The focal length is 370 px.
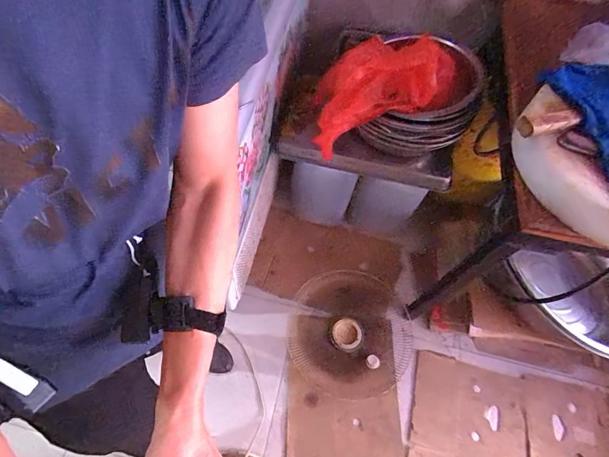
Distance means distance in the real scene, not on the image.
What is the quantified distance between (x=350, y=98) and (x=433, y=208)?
24.12 inches

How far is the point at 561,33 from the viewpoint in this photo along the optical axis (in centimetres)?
102.9

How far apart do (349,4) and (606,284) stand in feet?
4.244

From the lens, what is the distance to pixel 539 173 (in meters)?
0.794

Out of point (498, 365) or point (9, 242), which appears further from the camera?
point (498, 365)

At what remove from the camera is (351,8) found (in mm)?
1185

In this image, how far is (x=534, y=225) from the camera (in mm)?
792

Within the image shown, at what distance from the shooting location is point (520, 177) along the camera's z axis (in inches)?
33.07

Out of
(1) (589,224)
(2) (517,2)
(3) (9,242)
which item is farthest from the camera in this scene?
(2) (517,2)

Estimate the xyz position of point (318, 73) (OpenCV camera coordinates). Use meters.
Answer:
(0.043, -0.513, 1.245)

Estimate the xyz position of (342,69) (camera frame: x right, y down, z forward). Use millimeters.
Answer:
(100, -431, 1024)

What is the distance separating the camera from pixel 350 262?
4.829 ft

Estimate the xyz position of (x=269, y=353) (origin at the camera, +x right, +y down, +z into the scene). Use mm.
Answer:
(-123, 432, 1275)

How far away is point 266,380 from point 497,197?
0.942m

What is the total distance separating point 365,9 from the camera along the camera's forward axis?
1.187 metres

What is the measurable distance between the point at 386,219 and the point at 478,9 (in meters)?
0.693

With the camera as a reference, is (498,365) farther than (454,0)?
Yes

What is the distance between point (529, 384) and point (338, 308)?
26.20 inches

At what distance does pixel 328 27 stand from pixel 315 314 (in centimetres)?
97.3

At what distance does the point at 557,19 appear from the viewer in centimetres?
105.5

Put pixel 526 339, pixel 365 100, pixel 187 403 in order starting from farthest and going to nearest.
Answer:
pixel 526 339 → pixel 365 100 → pixel 187 403

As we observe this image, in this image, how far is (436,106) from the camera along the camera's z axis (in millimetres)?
1041

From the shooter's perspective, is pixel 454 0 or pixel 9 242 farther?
pixel 454 0
